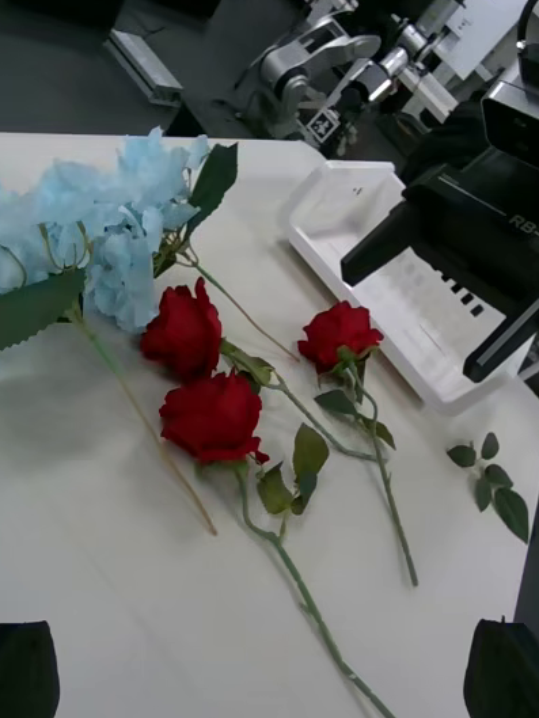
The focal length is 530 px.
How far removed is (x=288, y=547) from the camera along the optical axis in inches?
17.30

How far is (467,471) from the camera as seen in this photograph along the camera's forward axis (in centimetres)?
68.8

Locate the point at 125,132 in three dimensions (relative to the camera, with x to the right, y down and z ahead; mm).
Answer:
(-582, -918, 2162)

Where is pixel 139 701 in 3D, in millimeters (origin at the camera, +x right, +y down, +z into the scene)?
(-77, 202, 305)

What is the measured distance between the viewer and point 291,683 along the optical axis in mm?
368

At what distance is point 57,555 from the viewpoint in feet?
1.07

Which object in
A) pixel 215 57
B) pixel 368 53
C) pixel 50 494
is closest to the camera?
pixel 50 494

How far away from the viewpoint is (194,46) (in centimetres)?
314.9

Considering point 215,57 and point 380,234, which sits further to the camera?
point 215,57

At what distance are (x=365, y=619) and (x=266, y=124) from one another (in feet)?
7.18

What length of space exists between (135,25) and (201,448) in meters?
3.07

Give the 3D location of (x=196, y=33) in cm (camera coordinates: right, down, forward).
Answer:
(-45.3, -201.3, 330.9)

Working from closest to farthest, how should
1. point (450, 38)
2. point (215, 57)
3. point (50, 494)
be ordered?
point (50, 494), point (450, 38), point (215, 57)

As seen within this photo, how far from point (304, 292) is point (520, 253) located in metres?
0.43

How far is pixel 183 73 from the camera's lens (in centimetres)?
281.0

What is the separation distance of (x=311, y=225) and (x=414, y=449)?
36.4 centimetres

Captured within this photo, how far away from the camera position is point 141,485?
0.39 m

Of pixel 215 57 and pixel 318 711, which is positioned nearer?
pixel 318 711

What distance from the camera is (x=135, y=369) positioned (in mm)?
455

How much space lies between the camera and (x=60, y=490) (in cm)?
35.3

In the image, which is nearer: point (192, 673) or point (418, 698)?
point (192, 673)

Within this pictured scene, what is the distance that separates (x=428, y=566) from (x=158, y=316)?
362mm

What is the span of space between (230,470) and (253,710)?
0.580 ft
